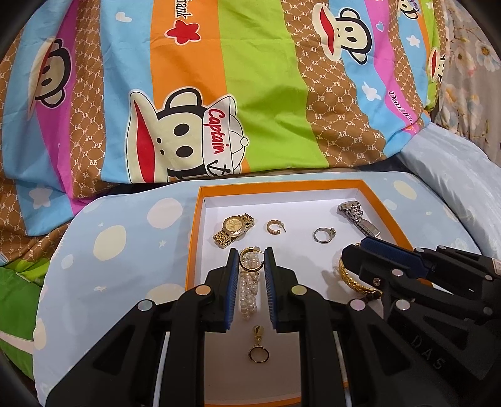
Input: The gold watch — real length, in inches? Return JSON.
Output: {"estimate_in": 1.8}
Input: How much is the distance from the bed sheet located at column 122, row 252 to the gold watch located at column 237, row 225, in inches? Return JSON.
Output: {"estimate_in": 5.2}
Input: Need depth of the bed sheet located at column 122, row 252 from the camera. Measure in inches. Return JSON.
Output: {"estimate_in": 6.8}
